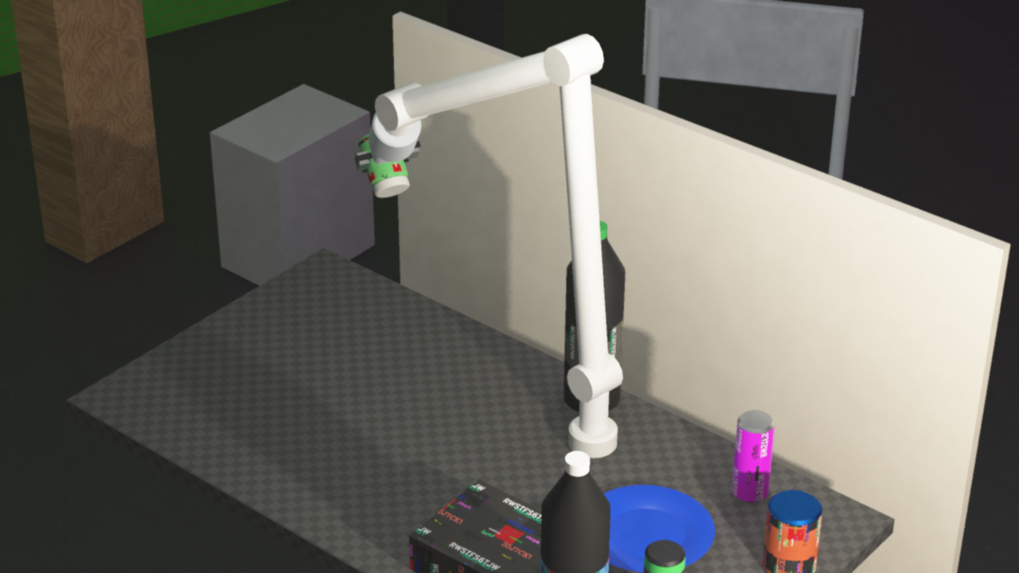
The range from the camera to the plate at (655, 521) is 9.7 feet.
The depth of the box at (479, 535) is 9.3 feet.
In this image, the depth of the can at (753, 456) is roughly 9.7 feet.
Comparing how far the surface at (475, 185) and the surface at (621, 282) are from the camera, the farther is the surface at (475, 185).
